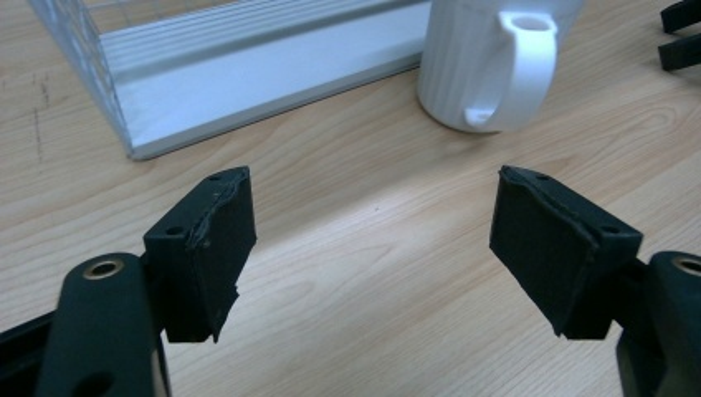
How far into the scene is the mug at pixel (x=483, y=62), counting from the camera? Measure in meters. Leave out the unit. 0.210
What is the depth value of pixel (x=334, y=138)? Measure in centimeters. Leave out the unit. 25.4
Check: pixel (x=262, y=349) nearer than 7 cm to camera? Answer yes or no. no
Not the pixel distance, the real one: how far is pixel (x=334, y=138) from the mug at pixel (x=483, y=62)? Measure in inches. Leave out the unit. 4.2
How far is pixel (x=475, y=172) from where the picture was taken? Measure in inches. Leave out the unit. 9.3
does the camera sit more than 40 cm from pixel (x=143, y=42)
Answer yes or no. no
